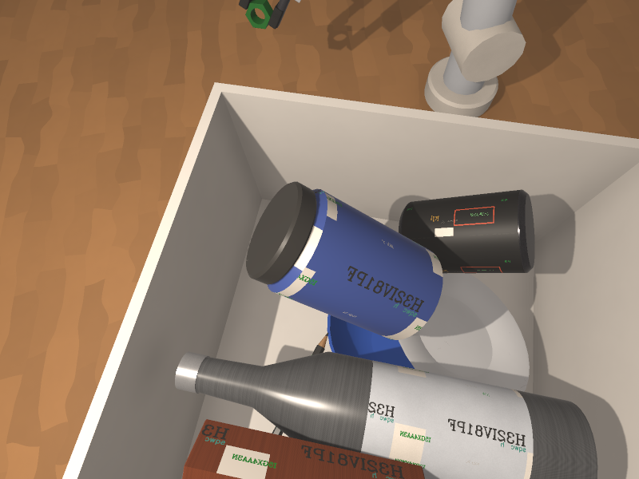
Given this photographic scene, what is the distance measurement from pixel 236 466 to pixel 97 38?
0.774 m

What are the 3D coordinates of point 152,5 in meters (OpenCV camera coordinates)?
(-0.314, -0.440, 0.739)

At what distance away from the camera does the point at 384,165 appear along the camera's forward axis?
0.431 meters

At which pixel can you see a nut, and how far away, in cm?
[254, 17], 44.2 cm

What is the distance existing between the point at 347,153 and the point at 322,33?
383mm

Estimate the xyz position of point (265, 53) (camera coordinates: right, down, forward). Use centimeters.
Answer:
(-9.3, -32.1, 68.2)

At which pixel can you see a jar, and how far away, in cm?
(343,263), 25.8 cm

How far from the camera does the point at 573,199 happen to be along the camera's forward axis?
0.418m

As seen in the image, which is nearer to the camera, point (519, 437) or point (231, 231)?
point (519, 437)

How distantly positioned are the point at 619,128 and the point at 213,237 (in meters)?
0.616

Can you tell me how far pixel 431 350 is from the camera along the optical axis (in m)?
0.375

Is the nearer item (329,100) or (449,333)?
(329,100)

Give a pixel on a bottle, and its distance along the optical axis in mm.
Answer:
(406,415), 271 mm

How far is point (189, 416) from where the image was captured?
43.7 cm

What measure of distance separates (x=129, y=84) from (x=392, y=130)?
516 mm

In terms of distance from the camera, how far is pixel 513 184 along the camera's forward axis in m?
0.414

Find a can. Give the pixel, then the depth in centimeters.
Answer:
[474, 231], 33.9 centimeters

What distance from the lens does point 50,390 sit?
1.604ft

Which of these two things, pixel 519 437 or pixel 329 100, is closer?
pixel 519 437

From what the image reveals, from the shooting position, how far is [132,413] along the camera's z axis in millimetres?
313

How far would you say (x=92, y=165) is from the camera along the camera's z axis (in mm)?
611
